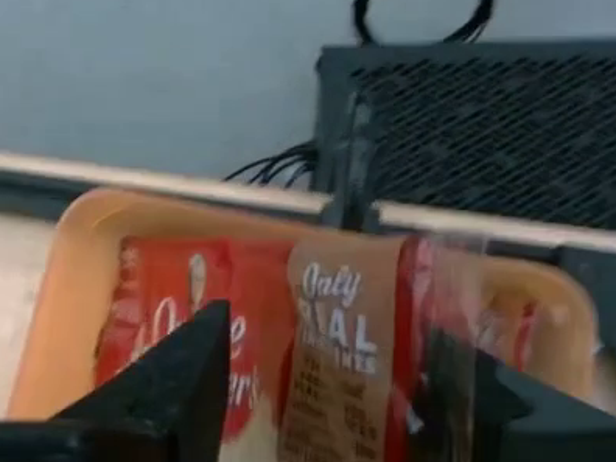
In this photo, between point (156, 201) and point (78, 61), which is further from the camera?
point (78, 61)

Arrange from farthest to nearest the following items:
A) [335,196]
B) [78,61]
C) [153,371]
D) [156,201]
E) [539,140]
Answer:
[78,61] > [539,140] > [335,196] > [156,201] > [153,371]

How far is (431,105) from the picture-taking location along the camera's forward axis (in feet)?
1.84

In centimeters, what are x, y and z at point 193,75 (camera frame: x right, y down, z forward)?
(-27.3, -37.0, 117.2)

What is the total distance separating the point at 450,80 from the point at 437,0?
2.358ft

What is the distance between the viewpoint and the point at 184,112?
1149 millimetres

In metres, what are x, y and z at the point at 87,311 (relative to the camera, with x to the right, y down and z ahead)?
(-0.082, 0.030, 0.180)

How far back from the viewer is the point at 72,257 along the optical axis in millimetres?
175

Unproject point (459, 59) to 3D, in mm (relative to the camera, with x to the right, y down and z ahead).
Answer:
(163, -187, 572)

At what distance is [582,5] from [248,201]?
1.30 m

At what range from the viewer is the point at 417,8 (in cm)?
117.2

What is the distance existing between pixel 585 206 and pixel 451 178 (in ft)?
0.44

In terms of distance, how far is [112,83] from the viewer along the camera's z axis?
116.1 centimetres

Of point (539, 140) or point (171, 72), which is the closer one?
point (539, 140)

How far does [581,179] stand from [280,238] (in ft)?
1.54

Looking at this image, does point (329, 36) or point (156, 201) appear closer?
point (156, 201)

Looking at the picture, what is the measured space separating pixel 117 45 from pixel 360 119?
3.803 feet

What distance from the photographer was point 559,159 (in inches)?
21.72

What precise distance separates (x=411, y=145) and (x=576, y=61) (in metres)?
0.20

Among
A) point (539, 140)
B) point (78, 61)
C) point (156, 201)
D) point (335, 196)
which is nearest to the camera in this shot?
point (156, 201)

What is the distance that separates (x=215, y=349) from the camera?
0.08 m

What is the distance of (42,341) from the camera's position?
0.16 meters

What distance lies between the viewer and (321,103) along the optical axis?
1.824ft
